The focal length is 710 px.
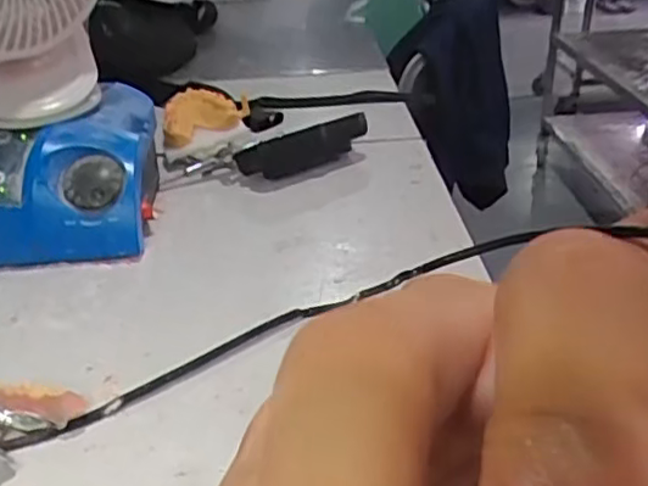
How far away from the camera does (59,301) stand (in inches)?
17.16

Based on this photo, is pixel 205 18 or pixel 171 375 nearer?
pixel 171 375

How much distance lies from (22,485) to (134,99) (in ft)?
1.14

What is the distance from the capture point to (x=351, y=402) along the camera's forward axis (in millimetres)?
83

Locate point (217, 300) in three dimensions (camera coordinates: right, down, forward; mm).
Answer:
(-67, 36, 443)

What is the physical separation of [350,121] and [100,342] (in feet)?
1.02

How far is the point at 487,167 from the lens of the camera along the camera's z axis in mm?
1071

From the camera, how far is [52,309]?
42.7 cm

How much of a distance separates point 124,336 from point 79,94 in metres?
0.22

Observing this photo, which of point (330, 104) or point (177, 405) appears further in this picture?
point (330, 104)

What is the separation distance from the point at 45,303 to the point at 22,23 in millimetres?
196

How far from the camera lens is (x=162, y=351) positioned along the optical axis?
15.18 inches

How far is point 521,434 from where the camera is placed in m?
0.08

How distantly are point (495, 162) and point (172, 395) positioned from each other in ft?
2.70

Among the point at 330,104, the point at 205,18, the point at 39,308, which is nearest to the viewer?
the point at 39,308

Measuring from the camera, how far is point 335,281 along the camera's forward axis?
442mm

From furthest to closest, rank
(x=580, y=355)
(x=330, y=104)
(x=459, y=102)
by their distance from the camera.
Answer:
(x=459, y=102) → (x=330, y=104) → (x=580, y=355)

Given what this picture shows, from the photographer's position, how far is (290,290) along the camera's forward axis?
0.44 metres

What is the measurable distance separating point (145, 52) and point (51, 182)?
66.7 centimetres

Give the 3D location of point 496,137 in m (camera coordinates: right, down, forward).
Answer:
(0.244, -0.151, 1.033)

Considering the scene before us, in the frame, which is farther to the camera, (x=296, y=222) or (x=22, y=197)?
(x=296, y=222)

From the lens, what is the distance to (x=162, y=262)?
48.3cm

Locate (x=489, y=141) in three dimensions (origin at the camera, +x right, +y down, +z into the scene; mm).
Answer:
(233, -143, 1030)
